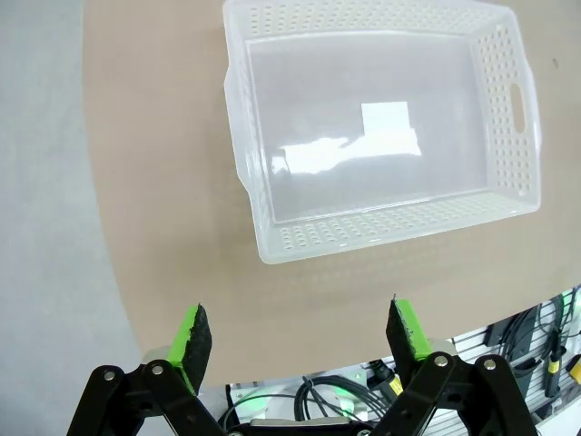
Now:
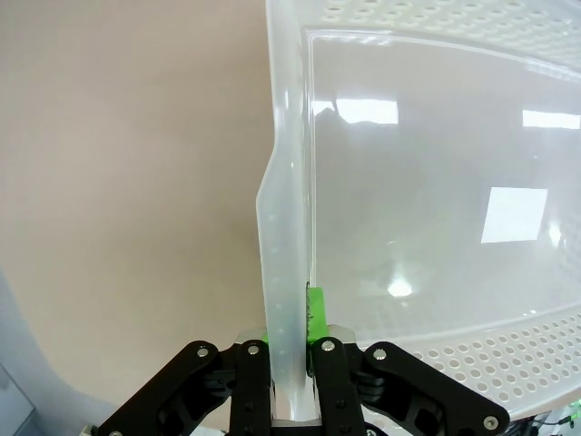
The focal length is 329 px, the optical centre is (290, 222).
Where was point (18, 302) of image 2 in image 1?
[127, 275]
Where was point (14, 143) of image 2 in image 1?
[193, 72]
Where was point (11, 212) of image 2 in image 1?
[163, 147]
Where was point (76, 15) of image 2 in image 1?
out of view
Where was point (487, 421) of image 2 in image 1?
on the gripper
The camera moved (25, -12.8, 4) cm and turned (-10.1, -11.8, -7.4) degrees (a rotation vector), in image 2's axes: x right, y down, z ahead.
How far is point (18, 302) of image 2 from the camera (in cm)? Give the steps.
In image 1: (127, 275)
Lens distortion: too large to triangulate
Depth ≈ 31.9 cm
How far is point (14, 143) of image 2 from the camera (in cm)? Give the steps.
In image 1: (193, 72)
Lens distortion: too large to triangulate
Depth ≈ 22.9 cm
